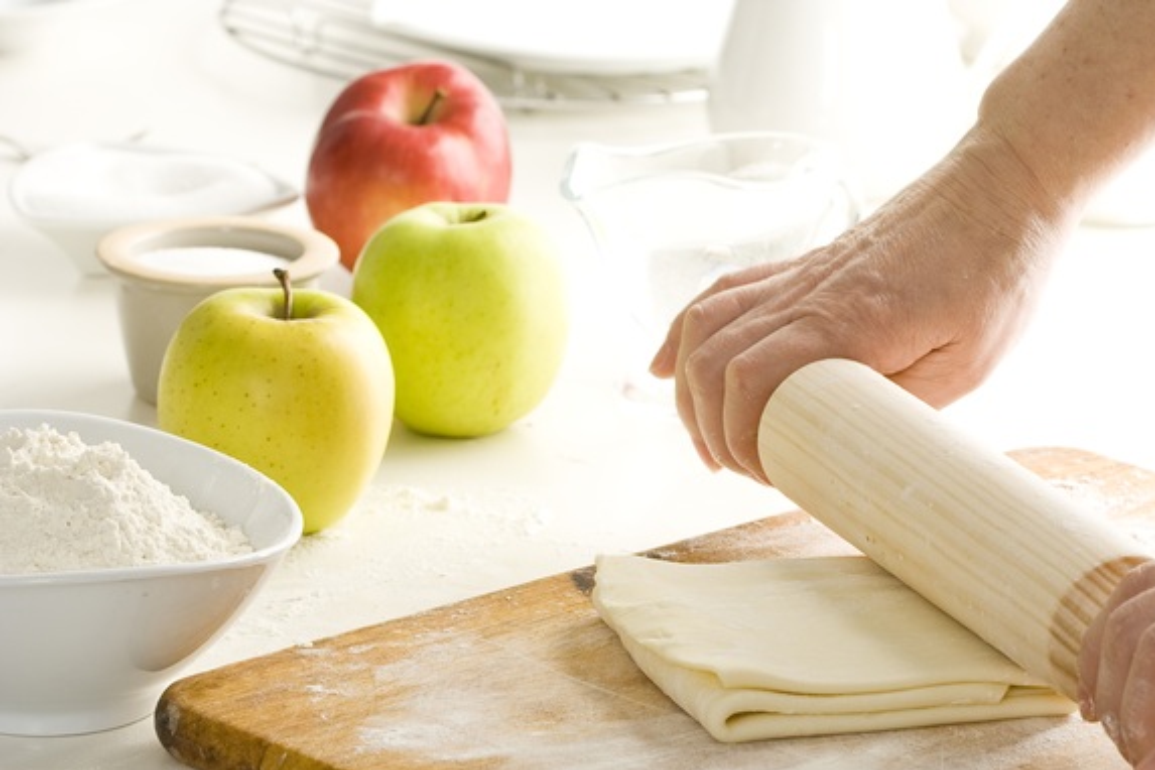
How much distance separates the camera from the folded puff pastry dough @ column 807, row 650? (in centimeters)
98.7

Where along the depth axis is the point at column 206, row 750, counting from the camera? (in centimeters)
96.4

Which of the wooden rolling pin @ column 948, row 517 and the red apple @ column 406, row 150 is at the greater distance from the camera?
red apple

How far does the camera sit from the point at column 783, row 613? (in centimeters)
101.2

